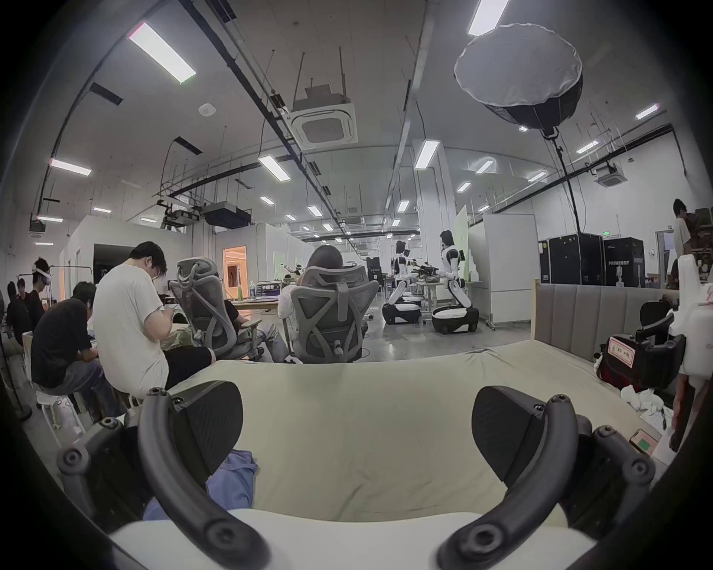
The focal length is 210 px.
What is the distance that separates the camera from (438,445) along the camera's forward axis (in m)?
0.43

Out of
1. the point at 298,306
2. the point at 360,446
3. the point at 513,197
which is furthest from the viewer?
the point at 513,197

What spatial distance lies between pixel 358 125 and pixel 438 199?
10.021ft

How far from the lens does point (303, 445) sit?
0.47 metres

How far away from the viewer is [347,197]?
7.98 m

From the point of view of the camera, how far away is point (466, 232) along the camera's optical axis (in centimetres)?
335.7

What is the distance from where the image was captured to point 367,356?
7.842ft

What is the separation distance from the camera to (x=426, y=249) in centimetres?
584.5

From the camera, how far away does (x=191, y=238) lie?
232.27 inches

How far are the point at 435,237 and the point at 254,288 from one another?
5108 mm

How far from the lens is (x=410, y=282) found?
12.903 feet

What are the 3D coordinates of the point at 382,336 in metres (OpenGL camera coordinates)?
(0.389, -0.777, -3.189)

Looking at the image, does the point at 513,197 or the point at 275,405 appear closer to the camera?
the point at 275,405

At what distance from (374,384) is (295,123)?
336.4 cm

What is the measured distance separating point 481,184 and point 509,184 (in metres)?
1.23

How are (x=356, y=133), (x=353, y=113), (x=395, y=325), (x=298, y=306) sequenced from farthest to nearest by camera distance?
(x=395, y=325) > (x=356, y=133) > (x=353, y=113) > (x=298, y=306)

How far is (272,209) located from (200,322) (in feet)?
24.83

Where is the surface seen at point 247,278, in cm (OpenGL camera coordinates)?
(-379.7, 23.8, -668.3)

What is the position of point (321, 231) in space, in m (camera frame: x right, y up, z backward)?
(-1.433, 2.187, -8.237)

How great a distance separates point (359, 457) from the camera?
427mm

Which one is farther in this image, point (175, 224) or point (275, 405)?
point (175, 224)

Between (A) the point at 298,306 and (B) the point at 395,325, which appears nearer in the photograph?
(A) the point at 298,306

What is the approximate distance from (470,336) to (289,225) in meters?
7.44
